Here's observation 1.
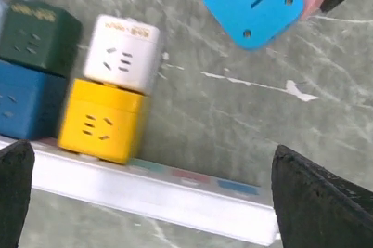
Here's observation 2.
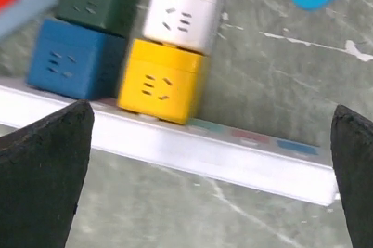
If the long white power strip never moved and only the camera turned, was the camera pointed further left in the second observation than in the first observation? Yes
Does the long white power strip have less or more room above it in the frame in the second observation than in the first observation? Less
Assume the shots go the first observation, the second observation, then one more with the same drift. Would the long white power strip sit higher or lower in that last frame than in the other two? Higher
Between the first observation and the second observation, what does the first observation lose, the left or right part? Left
